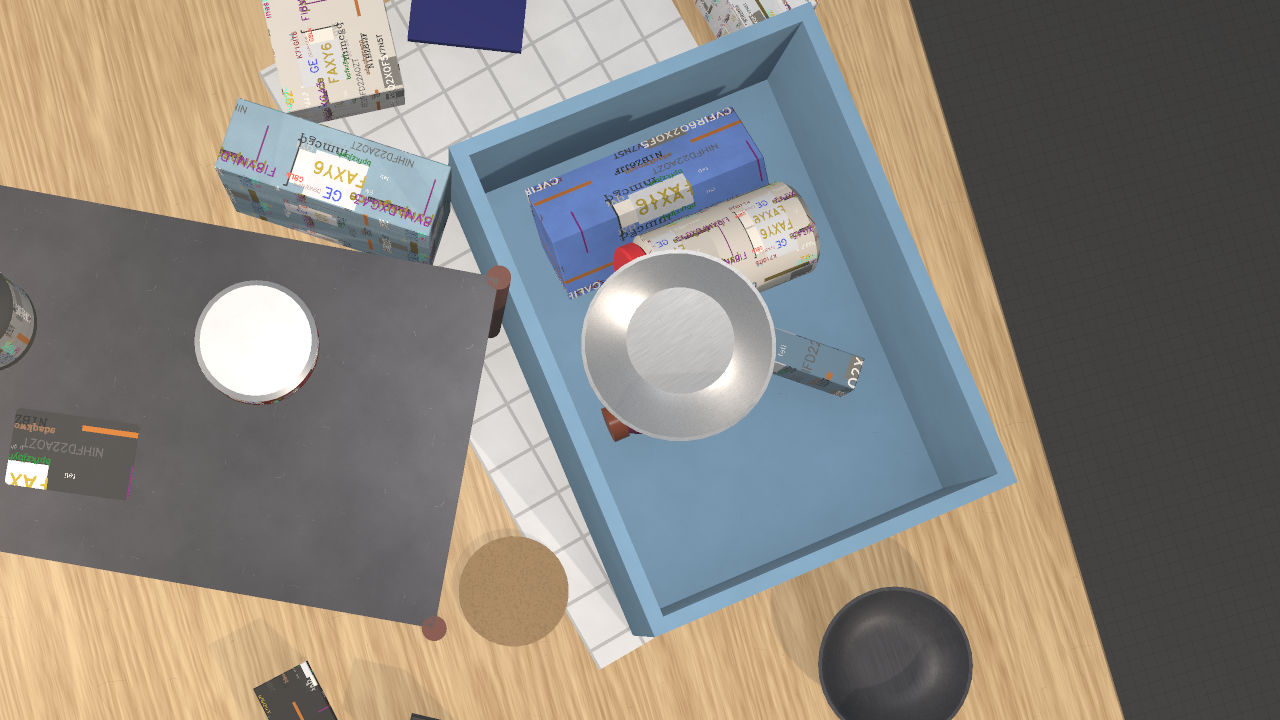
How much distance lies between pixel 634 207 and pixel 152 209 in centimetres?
40.7

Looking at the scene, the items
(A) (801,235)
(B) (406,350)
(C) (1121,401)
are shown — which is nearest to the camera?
(B) (406,350)

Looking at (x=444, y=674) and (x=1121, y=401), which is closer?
(x=444, y=674)

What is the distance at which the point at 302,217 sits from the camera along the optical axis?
2073mm

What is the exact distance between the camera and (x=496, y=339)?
2169 mm

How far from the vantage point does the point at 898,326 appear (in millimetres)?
2097

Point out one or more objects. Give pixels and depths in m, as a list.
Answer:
- coaster [513, 591]: 2.145 m
- plate [678, 345]: 2.041 m

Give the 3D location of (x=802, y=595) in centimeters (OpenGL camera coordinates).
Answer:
(13.6, -19.7, -216.9)

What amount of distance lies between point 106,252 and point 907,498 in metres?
0.721

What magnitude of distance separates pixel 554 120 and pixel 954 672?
1.894 feet

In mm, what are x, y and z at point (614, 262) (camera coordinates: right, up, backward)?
(-21, 78, -2089)

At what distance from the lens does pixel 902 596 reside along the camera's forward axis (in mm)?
2148

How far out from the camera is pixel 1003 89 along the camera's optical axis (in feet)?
9.820

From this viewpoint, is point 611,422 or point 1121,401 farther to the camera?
point 1121,401

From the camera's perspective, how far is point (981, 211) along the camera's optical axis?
2977 millimetres

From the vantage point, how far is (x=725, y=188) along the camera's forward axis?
210.9 cm

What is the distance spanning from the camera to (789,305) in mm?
2188

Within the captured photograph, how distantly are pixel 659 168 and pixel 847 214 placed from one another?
0.517ft
